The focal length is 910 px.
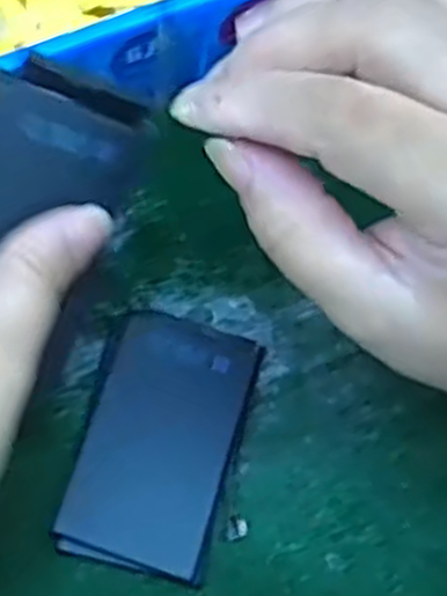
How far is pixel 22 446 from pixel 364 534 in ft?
0.373

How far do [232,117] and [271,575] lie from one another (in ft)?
0.514

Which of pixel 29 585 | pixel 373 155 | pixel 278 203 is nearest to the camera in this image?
pixel 373 155

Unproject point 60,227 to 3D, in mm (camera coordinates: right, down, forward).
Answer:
(-41, -18, 224)

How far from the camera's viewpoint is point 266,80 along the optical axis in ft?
0.633

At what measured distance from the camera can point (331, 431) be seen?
0.314 metres

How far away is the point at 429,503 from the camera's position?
12.09 inches

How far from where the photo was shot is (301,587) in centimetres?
29.1

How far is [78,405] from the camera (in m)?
0.306

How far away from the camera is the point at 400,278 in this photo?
0.209 meters

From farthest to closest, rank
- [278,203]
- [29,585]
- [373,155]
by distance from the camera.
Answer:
[29,585] → [278,203] → [373,155]

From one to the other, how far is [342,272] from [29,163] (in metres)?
0.082

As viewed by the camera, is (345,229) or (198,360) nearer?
(345,229)

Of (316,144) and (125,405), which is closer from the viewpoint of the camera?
(316,144)

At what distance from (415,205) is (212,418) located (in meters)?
0.134

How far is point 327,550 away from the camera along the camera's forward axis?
297 millimetres

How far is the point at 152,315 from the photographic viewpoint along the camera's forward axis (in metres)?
0.313

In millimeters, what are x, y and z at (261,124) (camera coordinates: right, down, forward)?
(8, -37, 194)

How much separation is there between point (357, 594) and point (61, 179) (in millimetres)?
159

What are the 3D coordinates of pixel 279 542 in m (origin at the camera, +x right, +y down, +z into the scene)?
(0.017, 0.076, 0.295)

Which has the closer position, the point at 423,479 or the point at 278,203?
the point at 278,203

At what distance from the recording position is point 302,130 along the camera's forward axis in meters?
0.189
